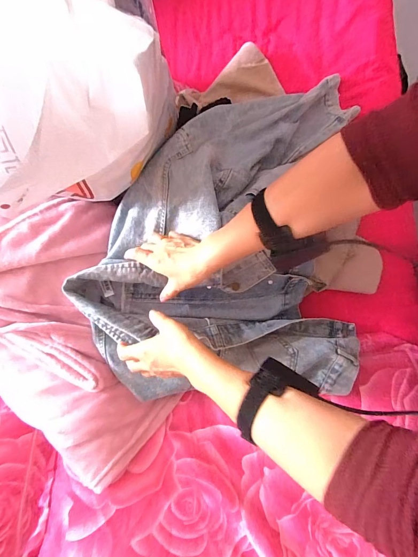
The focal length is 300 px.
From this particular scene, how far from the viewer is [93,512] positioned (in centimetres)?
46.9

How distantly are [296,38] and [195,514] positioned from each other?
960mm

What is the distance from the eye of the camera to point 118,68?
0.33m

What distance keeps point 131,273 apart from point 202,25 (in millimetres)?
635

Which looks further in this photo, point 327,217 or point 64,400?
point 64,400

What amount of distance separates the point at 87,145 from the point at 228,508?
544 mm

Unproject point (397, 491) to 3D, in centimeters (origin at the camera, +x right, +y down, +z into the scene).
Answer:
(12.0, 13.6, 19.2)

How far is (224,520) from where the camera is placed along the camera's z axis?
46.4 cm

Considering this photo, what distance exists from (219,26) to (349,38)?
0.963 ft

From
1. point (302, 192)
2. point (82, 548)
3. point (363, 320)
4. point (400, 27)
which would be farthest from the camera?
point (400, 27)

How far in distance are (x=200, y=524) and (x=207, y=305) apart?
13.28 inches

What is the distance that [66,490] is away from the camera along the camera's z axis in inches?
19.18

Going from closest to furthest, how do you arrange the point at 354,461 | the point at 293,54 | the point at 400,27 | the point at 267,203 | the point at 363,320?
the point at 354,461 < the point at 267,203 < the point at 363,320 < the point at 293,54 < the point at 400,27

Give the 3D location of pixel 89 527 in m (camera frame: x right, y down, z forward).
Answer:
(-0.183, 0.381, 0.461)

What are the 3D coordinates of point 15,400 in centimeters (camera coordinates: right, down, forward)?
(-31.1, 19.5, 48.3)

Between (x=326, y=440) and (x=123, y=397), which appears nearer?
(x=326, y=440)

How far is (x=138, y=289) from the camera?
52.2 centimetres

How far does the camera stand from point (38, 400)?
478 millimetres

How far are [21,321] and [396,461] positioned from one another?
0.54 metres

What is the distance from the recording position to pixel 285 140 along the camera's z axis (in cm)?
55.1

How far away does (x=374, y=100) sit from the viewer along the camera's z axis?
25.58 inches

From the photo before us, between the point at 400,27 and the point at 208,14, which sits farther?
the point at 400,27

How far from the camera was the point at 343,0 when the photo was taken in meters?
0.67
